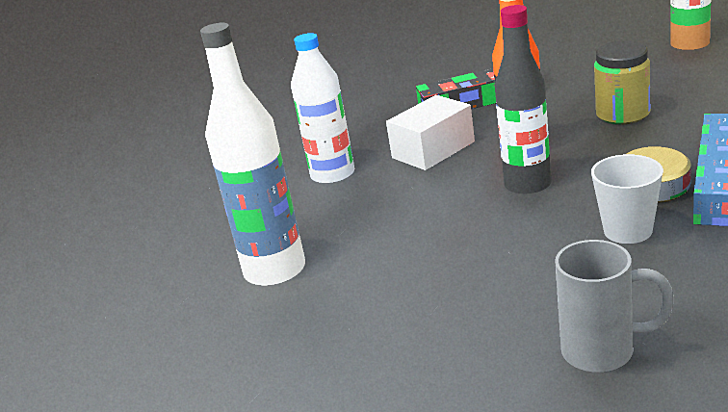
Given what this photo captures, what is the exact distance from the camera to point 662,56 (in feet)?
4.746

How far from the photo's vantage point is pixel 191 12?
2.068m

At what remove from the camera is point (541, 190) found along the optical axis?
1.149 metres

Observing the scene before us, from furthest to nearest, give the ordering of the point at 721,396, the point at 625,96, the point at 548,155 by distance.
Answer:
the point at 625,96 → the point at 548,155 → the point at 721,396

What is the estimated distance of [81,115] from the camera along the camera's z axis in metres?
1.628

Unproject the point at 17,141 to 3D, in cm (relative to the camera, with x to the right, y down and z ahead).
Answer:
(-59.3, -11.0, 156.6)

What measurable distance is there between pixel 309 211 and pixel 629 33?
0.699 metres

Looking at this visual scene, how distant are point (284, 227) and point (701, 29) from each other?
2.612ft

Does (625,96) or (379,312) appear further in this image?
(625,96)

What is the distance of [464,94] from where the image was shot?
1.375m

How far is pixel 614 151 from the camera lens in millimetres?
1205

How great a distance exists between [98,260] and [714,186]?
752 mm

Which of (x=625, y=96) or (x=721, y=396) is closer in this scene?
(x=721, y=396)

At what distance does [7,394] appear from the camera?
0.964 meters

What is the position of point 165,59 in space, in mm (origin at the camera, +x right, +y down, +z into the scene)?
(-396, -292, 1819)

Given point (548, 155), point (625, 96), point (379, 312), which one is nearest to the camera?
point (379, 312)

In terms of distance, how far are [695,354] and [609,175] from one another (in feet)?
0.846

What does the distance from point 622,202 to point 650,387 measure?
0.768 feet

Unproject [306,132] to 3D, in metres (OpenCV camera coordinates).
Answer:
(-0.077, -0.099, 1.227)

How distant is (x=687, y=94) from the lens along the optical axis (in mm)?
1315

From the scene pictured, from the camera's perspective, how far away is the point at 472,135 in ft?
4.217

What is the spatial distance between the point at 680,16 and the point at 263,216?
0.799 meters
